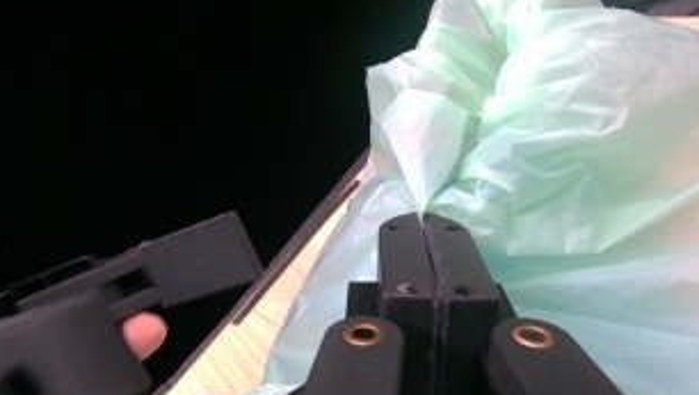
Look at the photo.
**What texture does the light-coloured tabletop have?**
Wood grain

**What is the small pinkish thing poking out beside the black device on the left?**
A fingertip

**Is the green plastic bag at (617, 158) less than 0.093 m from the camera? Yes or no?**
No.

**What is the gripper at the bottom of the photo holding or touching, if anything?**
The gripper is pinching a thin, pale green plastic bag.

